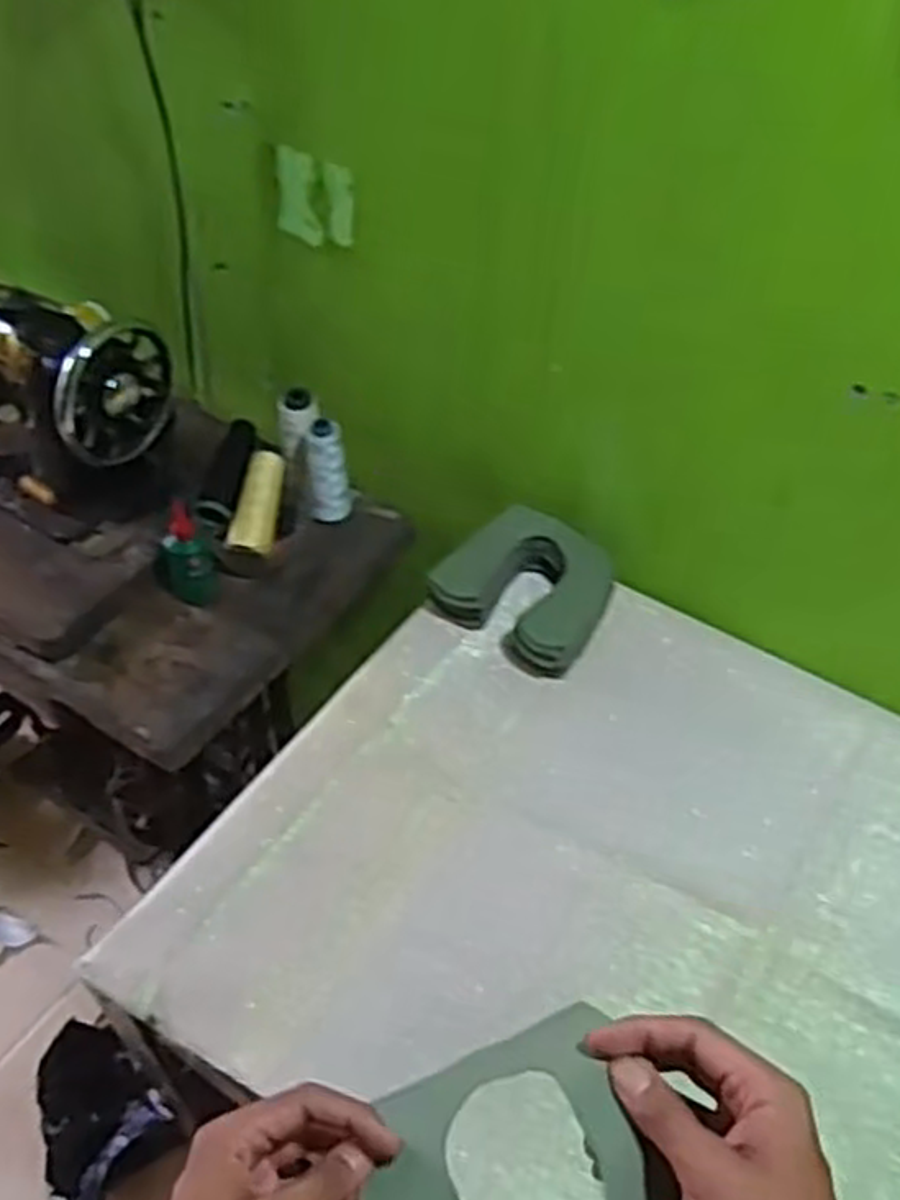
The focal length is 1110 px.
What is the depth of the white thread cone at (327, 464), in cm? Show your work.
Edge pixels: (327, 418), (332, 525)
Actual size: about 11.2 cm
Apparent size = sqrt((332 - 327)^2 + (525 - 418)^2) = 107 px
Distance = focal length * actual size / apparent size = 1110 * 11.2 / 107 = 116.2 cm
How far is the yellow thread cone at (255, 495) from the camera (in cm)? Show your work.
Edge pixels: (276, 450), (247, 553)
Actual size: about 10.9 cm
Apparent size = sqrt((276 - 247)^2 + (553 - 450)^2) = 107 px
Distance = focal length * actual size / apparent size = 1110 * 10.9 / 107 = 113.1 cm
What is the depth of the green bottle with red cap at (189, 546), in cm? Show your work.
Edge pixels: (192, 510), (176, 599)
Actual size: about 9.0 cm
Apparent size = sqrt((192 - 176)^2 + (599 - 510)^2) = 90 px
Distance = focal length * actual size / apparent size = 1110 * 9.0 / 90 = 111.0 cm
